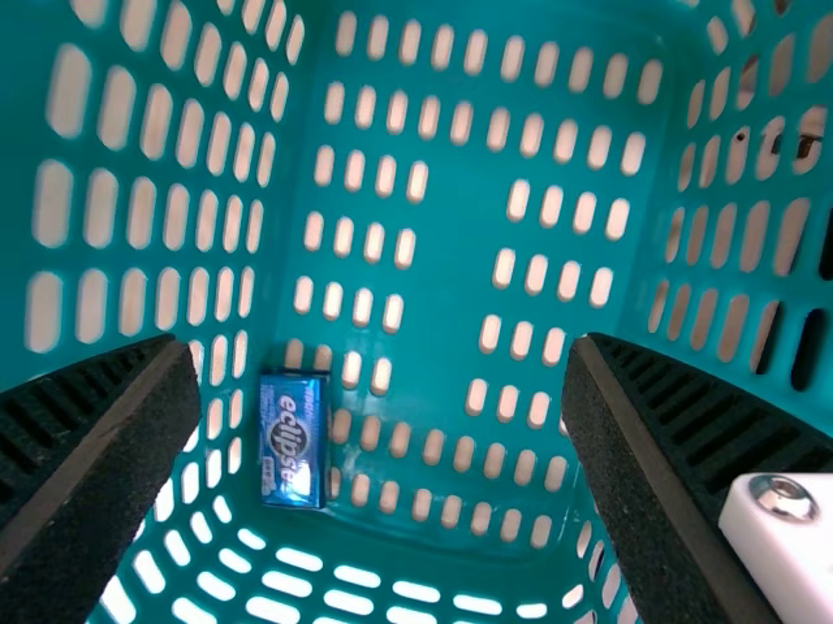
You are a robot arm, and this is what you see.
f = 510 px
**Question:** Is the blue box small enough across to fit a 5cm opening?
**Answer:** yes

**Question:** How long is the blue box, as best you can tell?
**Answer:** about 7.8cm

